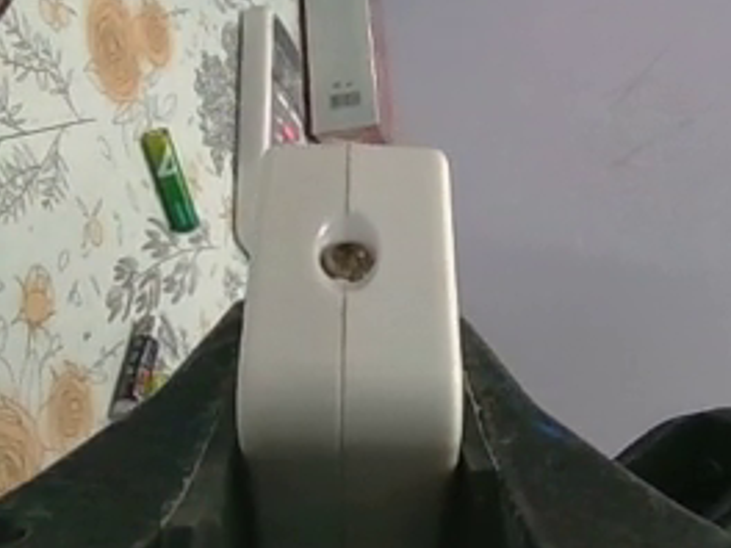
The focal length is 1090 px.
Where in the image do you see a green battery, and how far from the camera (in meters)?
(170, 181), 0.430 meters

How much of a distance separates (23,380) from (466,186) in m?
0.524

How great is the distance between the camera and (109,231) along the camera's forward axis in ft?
1.269

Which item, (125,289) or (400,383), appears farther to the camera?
(125,289)

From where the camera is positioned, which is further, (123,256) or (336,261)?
(123,256)

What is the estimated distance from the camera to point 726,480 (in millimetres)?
202

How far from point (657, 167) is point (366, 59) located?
0.255m

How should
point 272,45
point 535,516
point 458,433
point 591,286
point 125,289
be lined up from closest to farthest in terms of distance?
1. point 535,516
2. point 458,433
3. point 125,289
4. point 272,45
5. point 591,286

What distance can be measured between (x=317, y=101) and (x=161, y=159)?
0.228 m

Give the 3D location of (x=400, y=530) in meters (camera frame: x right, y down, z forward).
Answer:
(0.003, 0.025, 0.110)

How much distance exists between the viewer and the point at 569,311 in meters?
0.806

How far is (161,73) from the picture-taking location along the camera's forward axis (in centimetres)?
44.7

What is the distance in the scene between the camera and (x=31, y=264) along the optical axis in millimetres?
336

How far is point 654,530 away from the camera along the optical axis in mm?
78

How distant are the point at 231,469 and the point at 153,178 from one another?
346 mm

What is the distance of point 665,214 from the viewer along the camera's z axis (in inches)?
30.68

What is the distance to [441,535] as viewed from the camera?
0.366 ft

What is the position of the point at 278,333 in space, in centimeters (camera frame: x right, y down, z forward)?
(-0.8, 0.5, 10.3)
